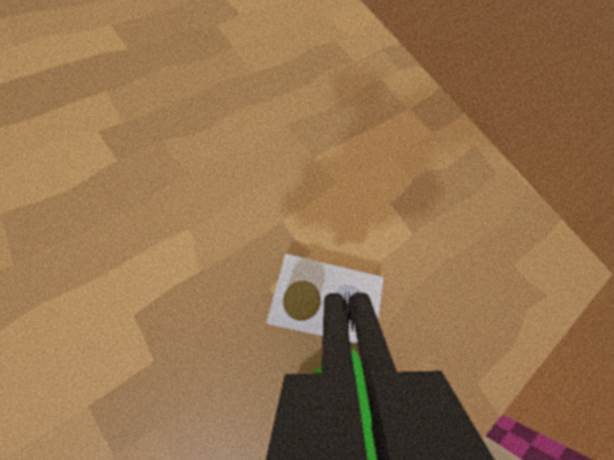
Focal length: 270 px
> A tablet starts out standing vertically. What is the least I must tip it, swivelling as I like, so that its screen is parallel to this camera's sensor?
about 75 deg
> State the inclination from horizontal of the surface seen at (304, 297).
about 0 deg
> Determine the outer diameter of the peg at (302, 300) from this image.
about 2.5 cm
